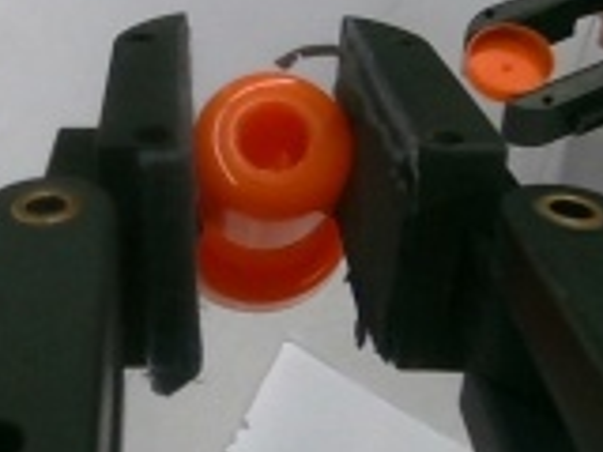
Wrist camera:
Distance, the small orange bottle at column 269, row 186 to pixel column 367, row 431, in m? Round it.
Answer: 0.17
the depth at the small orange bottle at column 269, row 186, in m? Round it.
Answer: 0.10
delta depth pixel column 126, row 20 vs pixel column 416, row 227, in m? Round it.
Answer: 0.26
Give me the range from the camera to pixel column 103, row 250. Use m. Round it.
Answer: 0.07
